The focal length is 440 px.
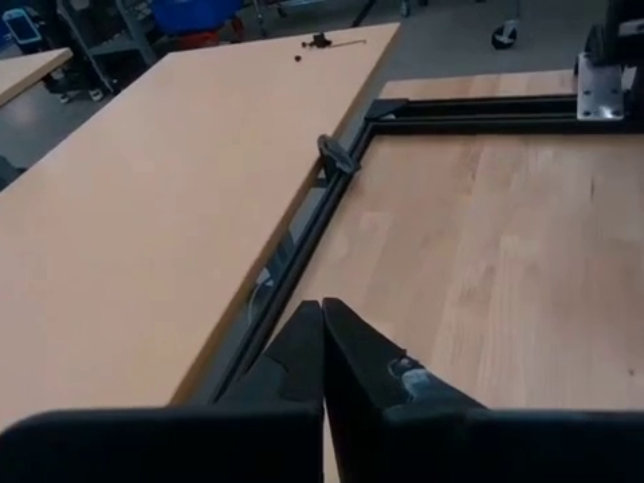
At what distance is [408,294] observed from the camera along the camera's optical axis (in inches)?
19.95

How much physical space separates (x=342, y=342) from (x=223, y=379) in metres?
0.423

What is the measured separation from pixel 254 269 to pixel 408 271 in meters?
0.208

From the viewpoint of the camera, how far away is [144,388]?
1.604ft

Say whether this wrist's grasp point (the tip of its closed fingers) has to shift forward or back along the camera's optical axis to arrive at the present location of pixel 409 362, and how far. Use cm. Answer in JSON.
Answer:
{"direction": "back", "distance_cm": 3.5}

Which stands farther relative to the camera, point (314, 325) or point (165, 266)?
point (165, 266)

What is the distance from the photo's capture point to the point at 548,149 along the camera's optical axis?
2.089ft

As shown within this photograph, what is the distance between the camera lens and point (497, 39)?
104.46 inches

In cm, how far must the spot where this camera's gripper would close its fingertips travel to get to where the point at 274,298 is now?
43.9

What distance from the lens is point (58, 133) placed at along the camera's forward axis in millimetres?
3292

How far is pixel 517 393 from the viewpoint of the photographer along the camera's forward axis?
0.402 m

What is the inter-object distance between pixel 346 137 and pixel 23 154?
3316 millimetres

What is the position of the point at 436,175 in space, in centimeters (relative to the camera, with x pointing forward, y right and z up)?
(65.2, 16.6, 9.7)

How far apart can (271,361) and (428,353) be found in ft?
1.331

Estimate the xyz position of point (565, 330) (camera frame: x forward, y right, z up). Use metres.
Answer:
(0.436, 0.234, -0.086)

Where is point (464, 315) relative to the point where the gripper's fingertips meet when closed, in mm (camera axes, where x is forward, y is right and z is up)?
(362, 149, -59)

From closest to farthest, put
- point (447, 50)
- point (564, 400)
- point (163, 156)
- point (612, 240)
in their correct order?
point (564, 400) → point (612, 240) → point (163, 156) → point (447, 50)

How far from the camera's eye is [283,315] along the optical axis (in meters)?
0.526

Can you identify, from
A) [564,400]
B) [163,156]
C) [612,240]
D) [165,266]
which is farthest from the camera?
[163,156]

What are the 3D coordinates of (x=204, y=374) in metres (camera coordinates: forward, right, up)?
(0.491, -0.136, -0.154)

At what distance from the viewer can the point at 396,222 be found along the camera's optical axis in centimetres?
59.9

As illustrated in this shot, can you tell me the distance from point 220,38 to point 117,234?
10.327ft

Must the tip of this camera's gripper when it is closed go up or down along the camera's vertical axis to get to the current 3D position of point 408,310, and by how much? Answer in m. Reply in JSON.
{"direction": "down", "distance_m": 0.057}

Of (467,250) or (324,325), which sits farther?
(467,250)

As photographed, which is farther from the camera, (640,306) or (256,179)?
(256,179)

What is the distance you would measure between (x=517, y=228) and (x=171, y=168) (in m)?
0.638

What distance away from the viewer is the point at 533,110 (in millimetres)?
705
